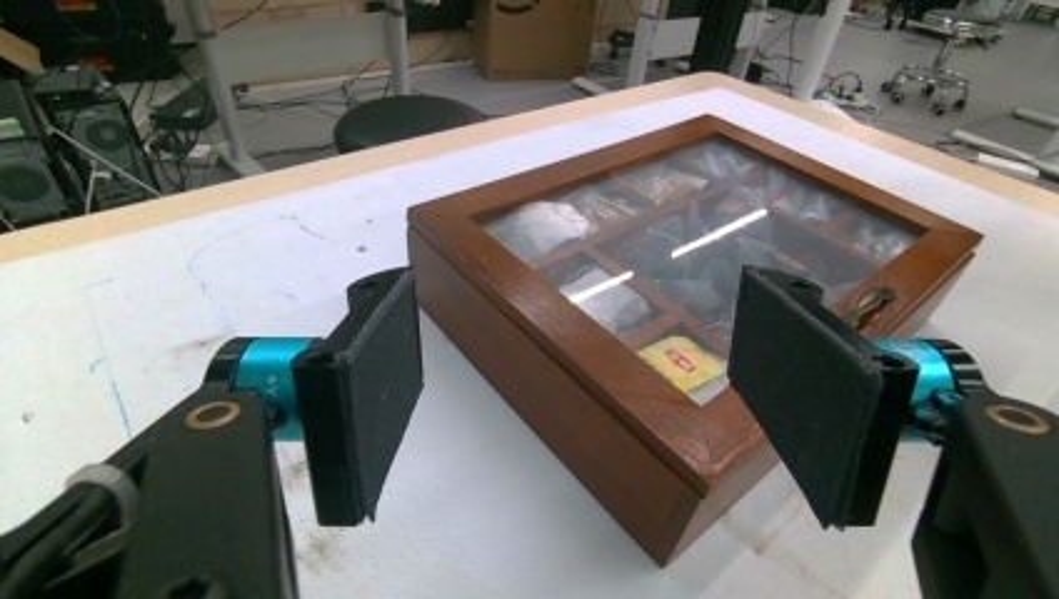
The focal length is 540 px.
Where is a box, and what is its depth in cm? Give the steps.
Position in the image: (530, 43)
Opposite edges: (473, 39), (590, 39)
Apparent span = 590 − 473 = 117 px
Physical span ≈ 57.0 cm
Distance = focal length × physical span / apparent span = 540 × 57.0 / 117 = 263.1 cm
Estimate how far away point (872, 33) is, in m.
3.83
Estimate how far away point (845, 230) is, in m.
0.32
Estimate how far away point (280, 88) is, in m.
2.30
